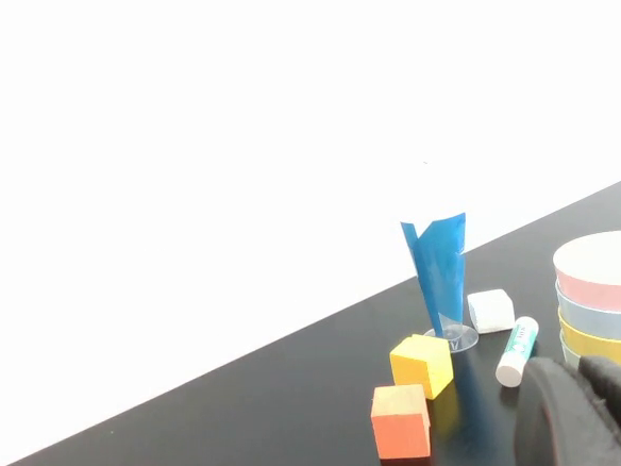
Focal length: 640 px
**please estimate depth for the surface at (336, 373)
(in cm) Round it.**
59cm.

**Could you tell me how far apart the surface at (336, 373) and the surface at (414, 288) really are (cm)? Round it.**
20cm.

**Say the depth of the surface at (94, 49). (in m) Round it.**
0.56m.

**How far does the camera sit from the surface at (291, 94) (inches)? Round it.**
26in.

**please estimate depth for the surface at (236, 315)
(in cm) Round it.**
67cm.

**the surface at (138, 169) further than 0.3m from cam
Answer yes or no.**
Yes.

